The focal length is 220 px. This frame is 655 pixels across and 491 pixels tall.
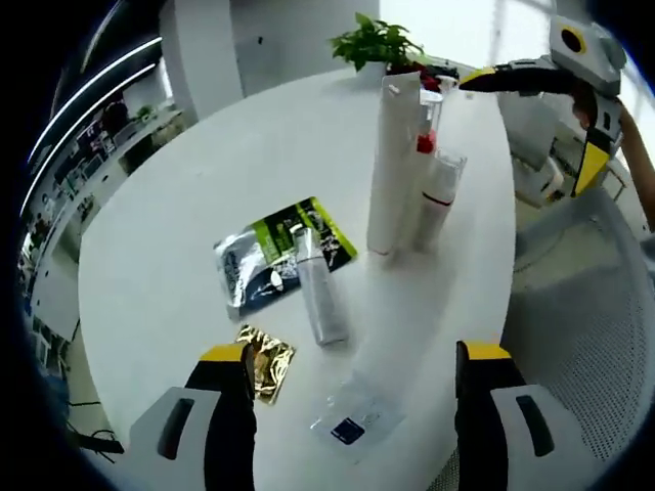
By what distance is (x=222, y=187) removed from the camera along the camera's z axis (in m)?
0.335

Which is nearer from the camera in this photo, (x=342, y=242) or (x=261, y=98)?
(x=342, y=242)

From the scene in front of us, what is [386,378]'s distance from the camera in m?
0.168

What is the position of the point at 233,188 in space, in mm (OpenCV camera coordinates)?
(-199, -110, 328)

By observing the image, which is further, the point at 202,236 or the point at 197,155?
the point at 197,155

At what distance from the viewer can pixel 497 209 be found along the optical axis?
11.22 inches

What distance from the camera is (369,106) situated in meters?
0.548

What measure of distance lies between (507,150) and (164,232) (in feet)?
2.603

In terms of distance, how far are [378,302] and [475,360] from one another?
0.137m

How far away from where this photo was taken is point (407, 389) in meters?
0.161

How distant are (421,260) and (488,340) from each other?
120 millimetres

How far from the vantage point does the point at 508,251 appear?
240 mm

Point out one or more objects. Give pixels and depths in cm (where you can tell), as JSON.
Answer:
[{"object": "tall white tube", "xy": [390, 164], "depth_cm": 12.1}, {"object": "white table", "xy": [184, 184], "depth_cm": 35.9}, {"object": "blue square", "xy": [348, 433], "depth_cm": 13.9}, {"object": "gold sachet", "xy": [264, 363], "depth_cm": 17.6}, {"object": "red band", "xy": [435, 199]}, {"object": "clear bottle", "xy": [319, 298]}]

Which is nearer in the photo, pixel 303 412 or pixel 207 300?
pixel 303 412

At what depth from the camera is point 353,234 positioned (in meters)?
0.260

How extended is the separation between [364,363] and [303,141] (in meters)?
0.422

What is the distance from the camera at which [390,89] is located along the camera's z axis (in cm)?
8.1

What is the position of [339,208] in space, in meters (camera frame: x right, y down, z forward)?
(-0.012, -0.059, 0.288)
